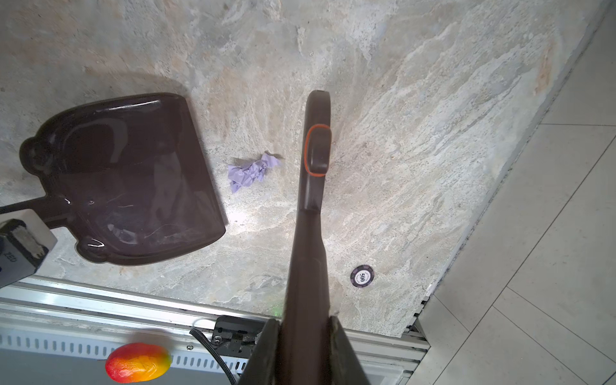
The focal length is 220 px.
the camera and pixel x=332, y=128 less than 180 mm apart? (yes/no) no
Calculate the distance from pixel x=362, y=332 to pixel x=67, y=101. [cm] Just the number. 50.5
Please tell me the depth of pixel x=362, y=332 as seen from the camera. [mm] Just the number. 388
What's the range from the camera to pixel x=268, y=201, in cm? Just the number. 29.5
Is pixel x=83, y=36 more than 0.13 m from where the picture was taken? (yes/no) yes
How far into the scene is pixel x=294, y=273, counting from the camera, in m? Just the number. 0.101
